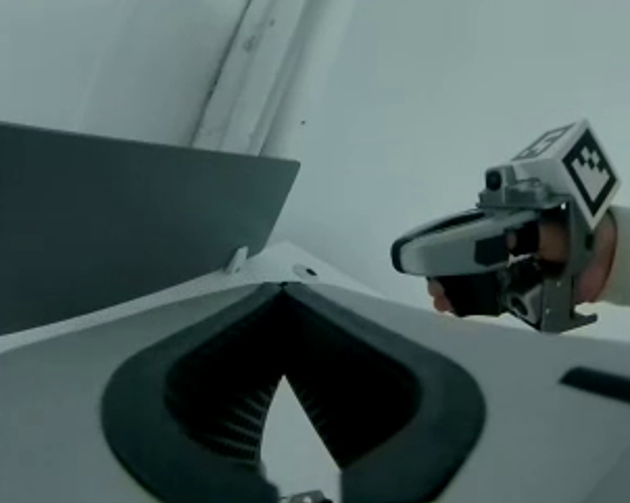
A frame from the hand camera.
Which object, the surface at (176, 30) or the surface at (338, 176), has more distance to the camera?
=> The surface at (338, 176)
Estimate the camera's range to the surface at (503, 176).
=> About 25.6 centimeters
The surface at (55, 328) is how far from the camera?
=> About 32.9 centimeters
